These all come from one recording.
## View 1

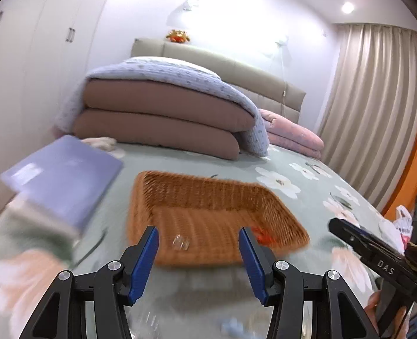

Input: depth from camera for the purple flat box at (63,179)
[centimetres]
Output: 24.9 centimeters.
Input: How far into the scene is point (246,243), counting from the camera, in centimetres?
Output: 9.9 centimeters.
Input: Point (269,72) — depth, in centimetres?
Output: 175.8 centimeters.
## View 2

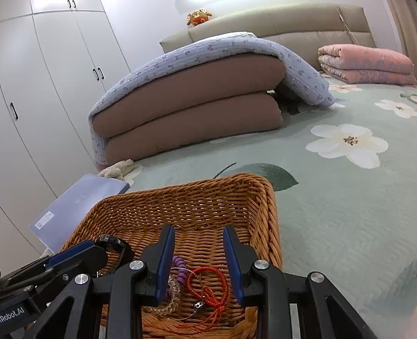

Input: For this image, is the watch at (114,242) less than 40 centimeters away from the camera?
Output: Yep.
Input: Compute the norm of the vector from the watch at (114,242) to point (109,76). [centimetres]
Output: 175.9 centimeters.
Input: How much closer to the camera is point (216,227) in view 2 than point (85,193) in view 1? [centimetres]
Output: 3.5 centimeters.
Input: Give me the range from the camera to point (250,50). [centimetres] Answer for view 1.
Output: 162.7 centimeters.
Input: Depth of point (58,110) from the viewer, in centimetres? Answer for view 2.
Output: 94.8 centimeters.
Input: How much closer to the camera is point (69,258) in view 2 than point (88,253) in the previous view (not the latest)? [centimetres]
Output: 9.6 centimeters.
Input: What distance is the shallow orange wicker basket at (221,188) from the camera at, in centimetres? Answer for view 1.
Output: 36.7 centimeters.
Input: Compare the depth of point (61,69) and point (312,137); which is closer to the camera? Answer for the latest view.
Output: Point (312,137).
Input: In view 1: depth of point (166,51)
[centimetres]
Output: 133.6 centimeters.
